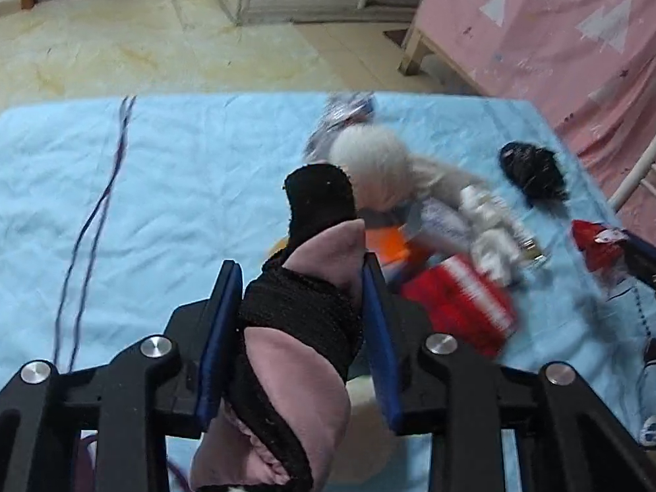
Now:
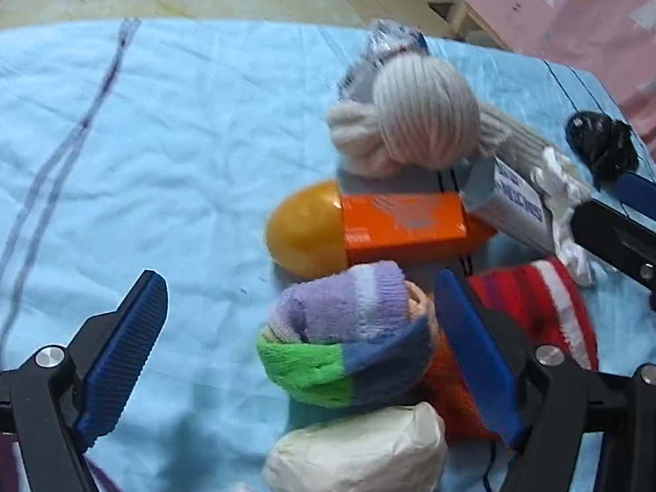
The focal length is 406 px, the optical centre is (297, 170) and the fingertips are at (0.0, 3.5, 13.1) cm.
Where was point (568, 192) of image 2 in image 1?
[484, 220]
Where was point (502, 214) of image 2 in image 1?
[432, 240]
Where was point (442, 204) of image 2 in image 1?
[388, 235]
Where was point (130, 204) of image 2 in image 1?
[155, 256]
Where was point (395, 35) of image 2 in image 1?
[347, 105]
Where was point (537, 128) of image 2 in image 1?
[471, 163]
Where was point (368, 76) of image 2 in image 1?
[326, 141]
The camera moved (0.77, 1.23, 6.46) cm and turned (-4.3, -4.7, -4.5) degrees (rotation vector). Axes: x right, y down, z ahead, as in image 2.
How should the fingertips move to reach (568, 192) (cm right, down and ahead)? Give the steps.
In image 1: (484, 220)
Lens distortion: too large to triangulate
Depth ≈ 15.2 cm
Right of the camera ≈ 12.1 cm
Down from the camera ≈ 1.0 cm
From the fingertips = (right, down, depth) − fingertips = (12.1, 1.0, 15.2) − (0.0, 3.5, 13.1) = (12.1, -2.5, 2.1) cm
Between the fingers? no
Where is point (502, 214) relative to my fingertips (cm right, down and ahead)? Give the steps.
In image 1: (432, 240)
Lens distortion: too large to triangulate
Depth ≈ 15.1 cm
Right of the camera ≈ 8.4 cm
Down from the camera ≈ 1.8 cm
From the fingertips = (right, down, depth) − fingertips = (8.4, 1.8, 15.1) − (0.0, 3.5, 13.1) = (8.4, -1.7, 2.0) cm
Between the fingers? no
